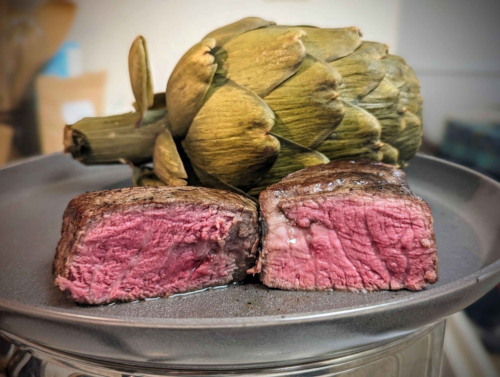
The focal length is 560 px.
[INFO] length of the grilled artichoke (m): 0.161
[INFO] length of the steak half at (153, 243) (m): 0.079
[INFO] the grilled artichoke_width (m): 0.070
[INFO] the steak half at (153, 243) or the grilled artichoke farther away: grilled artichoke
